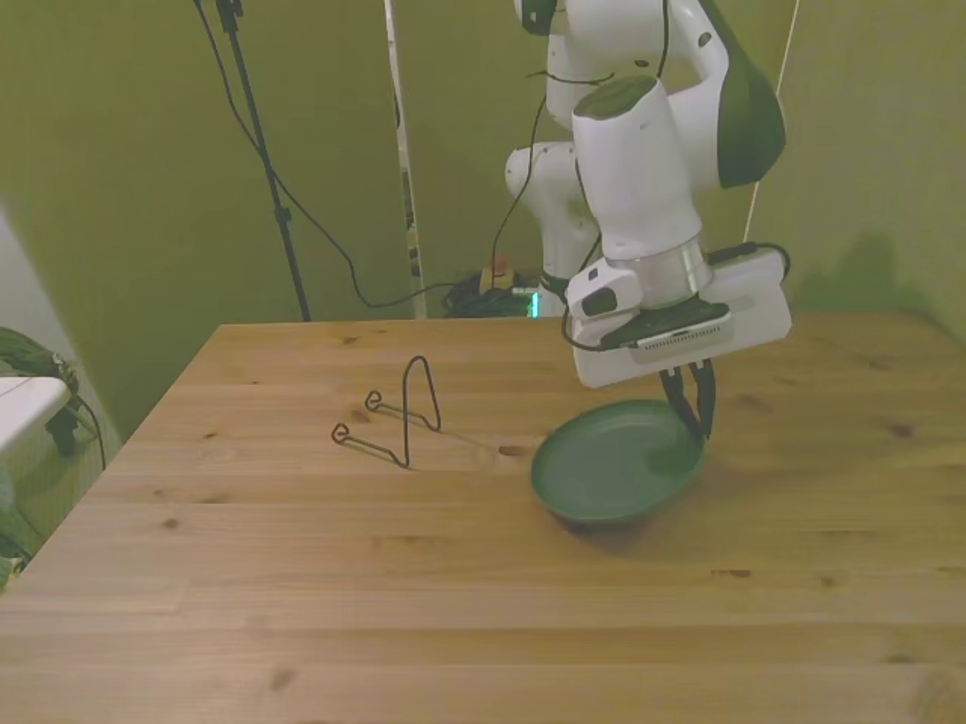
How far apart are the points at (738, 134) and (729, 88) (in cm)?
4.2
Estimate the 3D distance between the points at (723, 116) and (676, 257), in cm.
13.0
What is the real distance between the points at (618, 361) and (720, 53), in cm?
29.7
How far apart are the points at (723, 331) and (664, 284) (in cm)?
8.7
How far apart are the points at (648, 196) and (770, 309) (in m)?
0.162
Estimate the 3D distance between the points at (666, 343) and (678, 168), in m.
0.161
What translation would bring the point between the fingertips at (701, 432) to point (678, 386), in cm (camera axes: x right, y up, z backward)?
-3.5, 4.9, 3.5
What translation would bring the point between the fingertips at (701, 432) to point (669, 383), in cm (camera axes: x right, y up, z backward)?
-4.4, 5.2, 3.5
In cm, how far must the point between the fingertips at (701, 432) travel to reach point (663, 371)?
9.1
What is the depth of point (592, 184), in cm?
47.6
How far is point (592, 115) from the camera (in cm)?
45.4
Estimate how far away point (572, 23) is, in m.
0.651
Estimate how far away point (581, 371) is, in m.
0.567
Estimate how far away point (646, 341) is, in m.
0.547
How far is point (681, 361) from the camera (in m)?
0.553
